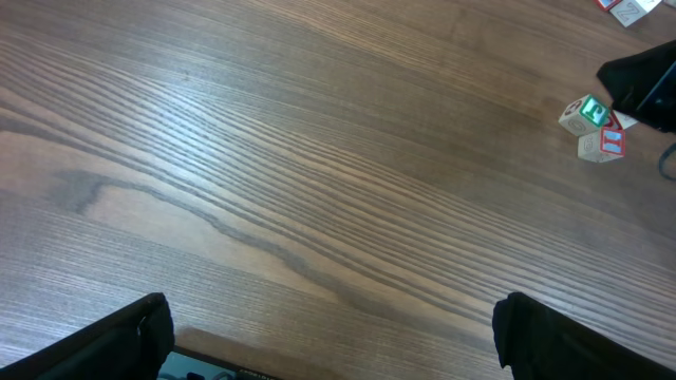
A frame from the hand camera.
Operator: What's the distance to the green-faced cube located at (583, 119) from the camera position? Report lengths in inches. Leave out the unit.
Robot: 14.6
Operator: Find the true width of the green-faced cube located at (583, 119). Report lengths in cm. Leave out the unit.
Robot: 3.9
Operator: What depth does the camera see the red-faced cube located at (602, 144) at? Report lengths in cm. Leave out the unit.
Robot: 36.0
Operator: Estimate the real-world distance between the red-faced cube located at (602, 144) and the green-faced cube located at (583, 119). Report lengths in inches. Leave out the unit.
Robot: 1.3
